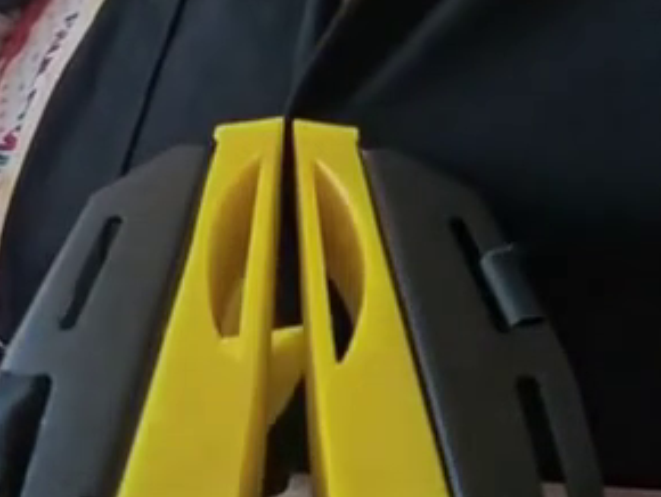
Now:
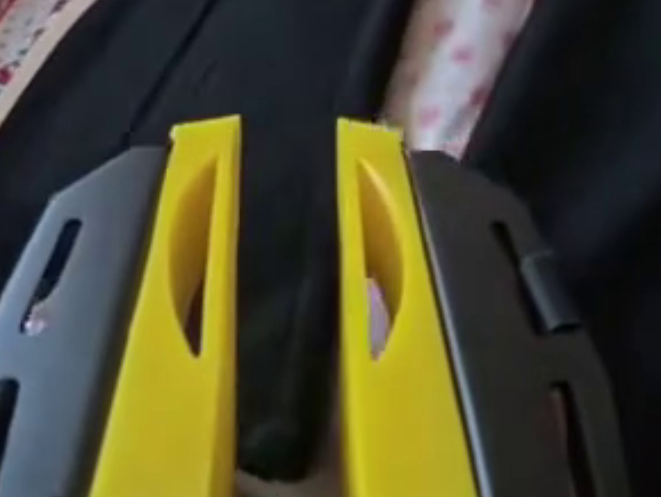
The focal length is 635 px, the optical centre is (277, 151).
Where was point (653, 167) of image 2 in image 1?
[569, 84]
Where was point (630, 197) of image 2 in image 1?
[553, 116]
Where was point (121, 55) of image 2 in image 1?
[105, 99]
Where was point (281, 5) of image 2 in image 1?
[230, 18]
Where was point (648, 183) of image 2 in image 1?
[567, 100]
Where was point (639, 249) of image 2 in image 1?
[568, 162]
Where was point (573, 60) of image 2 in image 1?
[485, 4]
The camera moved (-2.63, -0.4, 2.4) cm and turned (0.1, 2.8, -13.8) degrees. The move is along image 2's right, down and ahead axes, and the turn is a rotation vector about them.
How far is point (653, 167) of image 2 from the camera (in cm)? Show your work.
Match in image 1: (569, 84)
Lens distortion: too large to triangulate
Estimated depth: about 17.4 cm
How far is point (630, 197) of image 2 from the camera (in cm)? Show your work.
Match in image 1: (553, 116)
Lens distortion: too large to triangulate
Estimated depth: about 17.3 cm
